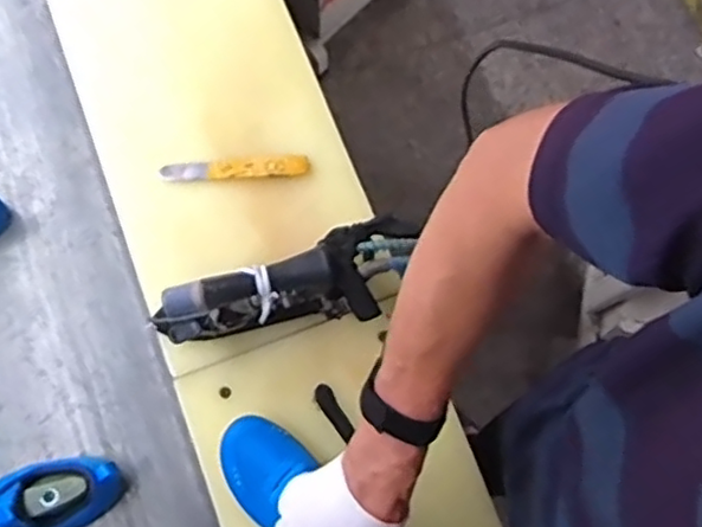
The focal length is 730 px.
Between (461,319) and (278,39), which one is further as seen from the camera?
(278,39)

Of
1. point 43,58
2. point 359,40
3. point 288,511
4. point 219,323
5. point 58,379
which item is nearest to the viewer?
point 288,511

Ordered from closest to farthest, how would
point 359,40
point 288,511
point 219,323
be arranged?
1. point 288,511
2. point 219,323
3. point 359,40

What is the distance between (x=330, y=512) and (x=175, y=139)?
1.543 feet

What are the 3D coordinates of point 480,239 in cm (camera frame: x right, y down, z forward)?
(7.6, -1.4, 42.8)

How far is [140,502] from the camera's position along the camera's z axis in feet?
2.604

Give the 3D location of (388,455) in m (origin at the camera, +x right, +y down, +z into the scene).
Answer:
(0.028, 0.140, 0.535)

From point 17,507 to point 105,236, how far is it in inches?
12.17

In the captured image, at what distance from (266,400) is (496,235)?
432 millimetres

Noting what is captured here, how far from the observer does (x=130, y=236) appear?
805mm

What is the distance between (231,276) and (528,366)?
104.7cm

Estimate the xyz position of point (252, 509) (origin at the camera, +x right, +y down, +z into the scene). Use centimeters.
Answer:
(-9.6, 24.0, 72.4)

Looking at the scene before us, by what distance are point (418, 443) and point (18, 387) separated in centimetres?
50.8

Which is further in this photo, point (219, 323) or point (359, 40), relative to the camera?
point (359, 40)

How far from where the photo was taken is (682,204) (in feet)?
0.889

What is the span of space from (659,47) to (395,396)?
64.36 inches

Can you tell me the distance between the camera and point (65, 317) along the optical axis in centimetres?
84.5

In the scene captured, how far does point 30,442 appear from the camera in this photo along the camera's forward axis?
802 millimetres

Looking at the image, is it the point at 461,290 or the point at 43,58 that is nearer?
the point at 461,290

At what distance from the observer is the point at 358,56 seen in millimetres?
1619

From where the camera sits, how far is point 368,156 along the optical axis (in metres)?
1.655

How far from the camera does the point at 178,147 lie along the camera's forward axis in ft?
2.765

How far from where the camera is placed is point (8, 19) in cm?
93.9
